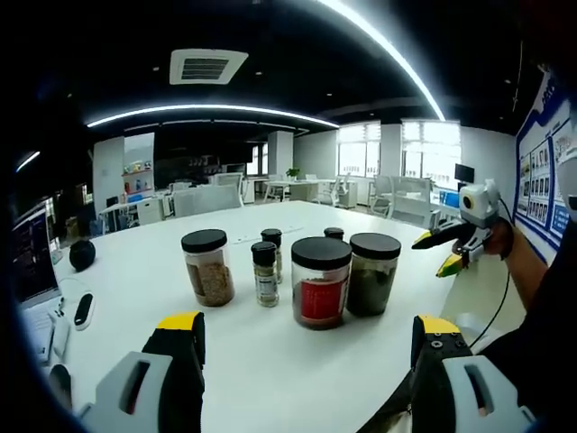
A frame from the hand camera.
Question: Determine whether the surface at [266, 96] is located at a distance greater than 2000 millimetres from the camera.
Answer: yes

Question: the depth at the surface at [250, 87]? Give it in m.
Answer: 2.524

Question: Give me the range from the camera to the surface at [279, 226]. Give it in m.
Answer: 0.768

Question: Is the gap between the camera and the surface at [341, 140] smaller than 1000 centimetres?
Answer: yes

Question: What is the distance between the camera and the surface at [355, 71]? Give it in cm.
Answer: 207.7

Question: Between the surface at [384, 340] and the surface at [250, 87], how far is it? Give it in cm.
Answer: 364.9

